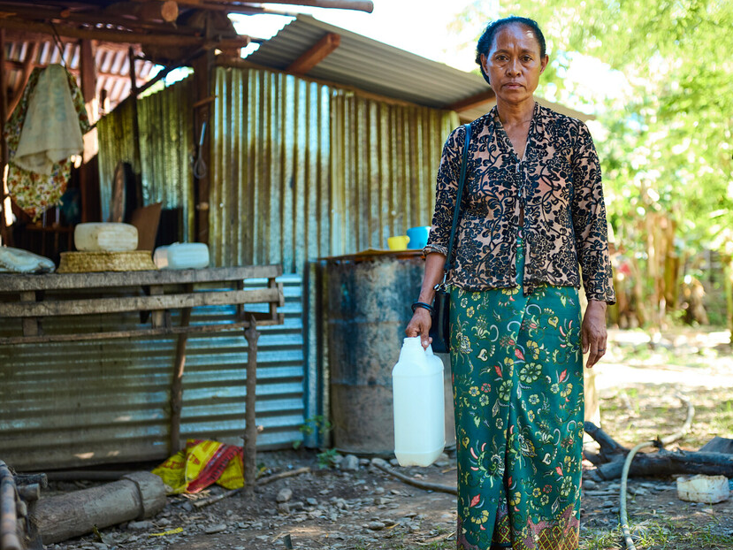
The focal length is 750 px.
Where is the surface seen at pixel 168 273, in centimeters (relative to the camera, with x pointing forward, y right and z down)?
(460, -117, -1)

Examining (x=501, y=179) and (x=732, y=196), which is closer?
(x=501, y=179)

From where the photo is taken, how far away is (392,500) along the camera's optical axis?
460 centimetres

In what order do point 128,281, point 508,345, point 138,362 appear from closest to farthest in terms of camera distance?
point 508,345 → point 128,281 → point 138,362

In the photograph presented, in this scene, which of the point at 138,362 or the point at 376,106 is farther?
the point at 376,106

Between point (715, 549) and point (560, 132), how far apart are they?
189 centimetres

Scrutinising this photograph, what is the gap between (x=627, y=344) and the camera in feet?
40.2

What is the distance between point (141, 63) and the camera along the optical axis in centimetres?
893

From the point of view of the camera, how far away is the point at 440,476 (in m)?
5.11

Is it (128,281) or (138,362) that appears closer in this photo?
(128,281)

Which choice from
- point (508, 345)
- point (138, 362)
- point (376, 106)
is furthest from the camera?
point (376, 106)

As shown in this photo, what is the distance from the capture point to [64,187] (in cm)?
602

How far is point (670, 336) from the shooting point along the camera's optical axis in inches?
499

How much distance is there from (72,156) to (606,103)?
897 centimetres

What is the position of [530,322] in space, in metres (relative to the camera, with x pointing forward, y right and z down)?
(2.60, 0.57, 0.17)

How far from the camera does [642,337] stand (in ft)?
42.5

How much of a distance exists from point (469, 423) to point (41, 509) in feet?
7.90

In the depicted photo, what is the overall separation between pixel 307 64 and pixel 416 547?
383cm

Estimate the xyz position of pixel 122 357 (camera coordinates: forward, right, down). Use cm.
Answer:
(545, -170, 58)

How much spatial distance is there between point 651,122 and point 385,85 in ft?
19.4

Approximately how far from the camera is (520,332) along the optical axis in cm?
260

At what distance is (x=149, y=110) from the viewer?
22.7 ft

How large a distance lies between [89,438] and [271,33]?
3136mm
